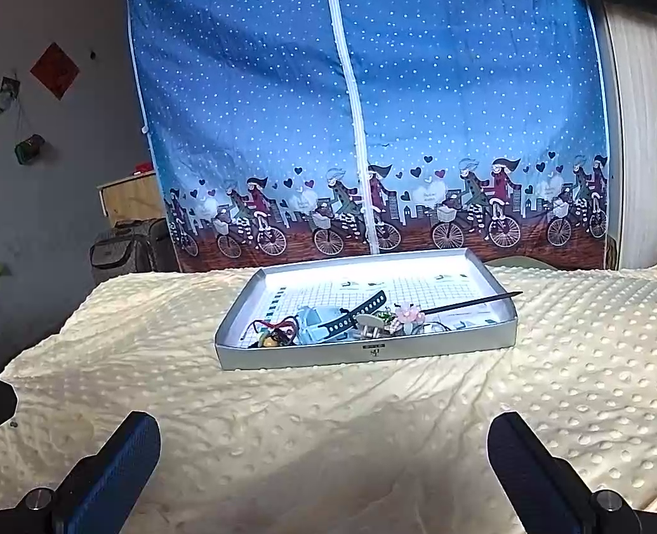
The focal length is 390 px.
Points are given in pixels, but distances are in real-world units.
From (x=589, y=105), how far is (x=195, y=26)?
126.8cm

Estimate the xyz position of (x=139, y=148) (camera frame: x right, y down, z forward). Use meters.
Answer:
(-1.454, -0.953, 2.689)

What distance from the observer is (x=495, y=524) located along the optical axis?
7.56 inches

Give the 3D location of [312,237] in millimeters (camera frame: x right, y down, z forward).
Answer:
(-50, -92, 1231)

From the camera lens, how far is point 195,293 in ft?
2.058

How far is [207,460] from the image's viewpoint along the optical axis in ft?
0.939

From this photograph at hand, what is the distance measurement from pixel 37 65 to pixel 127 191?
4.505ft

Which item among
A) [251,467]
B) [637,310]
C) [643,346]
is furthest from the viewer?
[637,310]

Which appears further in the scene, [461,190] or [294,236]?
[294,236]

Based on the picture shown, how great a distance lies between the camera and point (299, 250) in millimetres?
1265

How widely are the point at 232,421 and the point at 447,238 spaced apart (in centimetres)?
92.3

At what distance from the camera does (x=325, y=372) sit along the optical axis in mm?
404

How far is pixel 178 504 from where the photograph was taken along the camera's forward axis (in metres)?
0.230

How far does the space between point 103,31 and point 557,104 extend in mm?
3061

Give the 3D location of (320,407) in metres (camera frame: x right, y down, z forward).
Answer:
(-0.007, 0.133, 0.354)

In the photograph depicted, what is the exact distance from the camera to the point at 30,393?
345mm

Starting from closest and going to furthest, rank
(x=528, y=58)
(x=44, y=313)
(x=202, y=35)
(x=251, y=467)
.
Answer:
1. (x=251, y=467)
2. (x=528, y=58)
3. (x=202, y=35)
4. (x=44, y=313)

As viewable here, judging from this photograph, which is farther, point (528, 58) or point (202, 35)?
point (202, 35)

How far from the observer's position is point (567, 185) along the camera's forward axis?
98.5cm

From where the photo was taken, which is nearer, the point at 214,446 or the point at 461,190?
the point at 214,446

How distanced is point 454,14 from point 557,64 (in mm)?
323

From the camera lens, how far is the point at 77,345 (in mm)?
555

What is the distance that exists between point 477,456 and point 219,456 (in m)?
0.212
